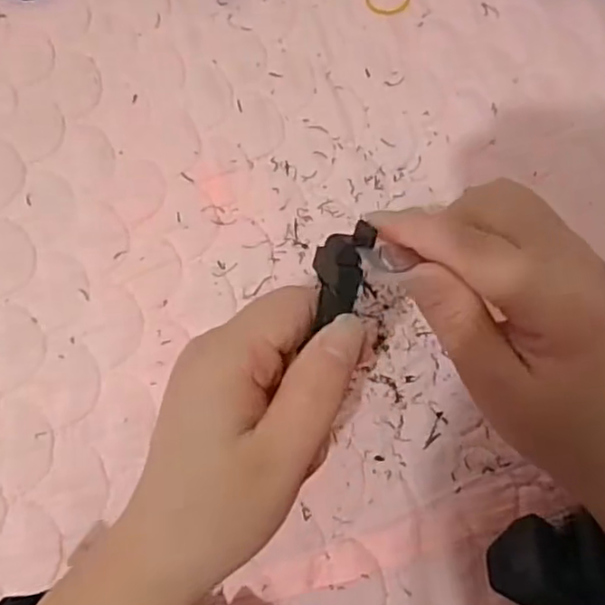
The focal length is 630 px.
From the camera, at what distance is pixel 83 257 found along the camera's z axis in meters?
0.336

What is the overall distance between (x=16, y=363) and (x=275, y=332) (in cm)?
17.3

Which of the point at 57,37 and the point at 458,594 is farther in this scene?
the point at 57,37

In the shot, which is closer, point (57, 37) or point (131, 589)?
point (131, 589)

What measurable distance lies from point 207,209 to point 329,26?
13.5 centimetres

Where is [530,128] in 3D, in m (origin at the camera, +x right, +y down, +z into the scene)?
(0.131, -0.100, 0.347)

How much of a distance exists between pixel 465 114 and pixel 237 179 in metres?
0.136

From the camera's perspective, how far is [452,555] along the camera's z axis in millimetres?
303

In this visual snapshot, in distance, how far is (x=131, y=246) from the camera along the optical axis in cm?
33.6

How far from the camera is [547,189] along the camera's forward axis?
0.339 m

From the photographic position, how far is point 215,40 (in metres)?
0.363

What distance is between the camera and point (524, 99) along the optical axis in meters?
0.349

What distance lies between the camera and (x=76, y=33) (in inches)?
14.41

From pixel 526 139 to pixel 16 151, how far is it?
0.942ft

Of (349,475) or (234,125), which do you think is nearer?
(349,475)

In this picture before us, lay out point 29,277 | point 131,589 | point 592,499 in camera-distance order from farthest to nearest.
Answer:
point 29,277 → point 592,499 → point 131,589

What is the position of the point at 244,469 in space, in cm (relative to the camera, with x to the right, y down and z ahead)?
(-1.8, 5.2, 20.4)

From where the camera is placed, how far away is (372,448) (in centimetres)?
31.2

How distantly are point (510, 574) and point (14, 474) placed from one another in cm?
23.1

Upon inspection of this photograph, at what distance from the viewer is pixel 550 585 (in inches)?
10.13

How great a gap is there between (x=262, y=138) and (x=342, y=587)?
0.756ft

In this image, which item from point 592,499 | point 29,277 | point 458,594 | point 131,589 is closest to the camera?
point 131,589

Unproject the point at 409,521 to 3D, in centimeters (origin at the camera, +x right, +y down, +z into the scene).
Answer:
(5.1, 10.2, 30.7)
